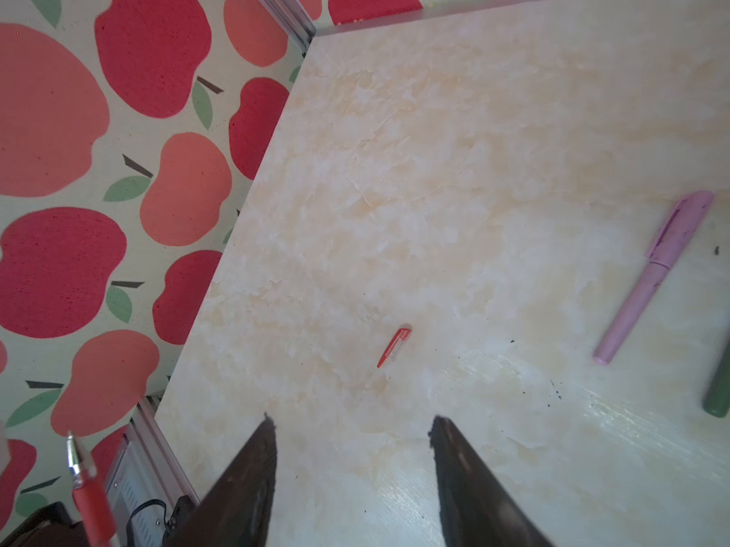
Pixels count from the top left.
Q: Would a camera move just long enough to touch the red pen seen at 89,494 be too short to touch the lilac pen seen at 691,208?
A: yes
Q: Which of the red pen seen at 89,494 or the lilac pen seen at 691,208 could the wrist camera touch with a longer straight move?
A: the lilac pen
Q: Does a tool sliding straight from the lilac pen seen at 691,208 to the red pen seen at 89,494 move toward the image's right edge?
A: no
Q: Moving the red pen seen at 89,494 away from the photo's centre by pulling: which side is the puller on, left or right?
A: left
Q: As a diptych made by cutting this image in two, which panel omits the lilac pen seen at 691,208, left or right?
A: left
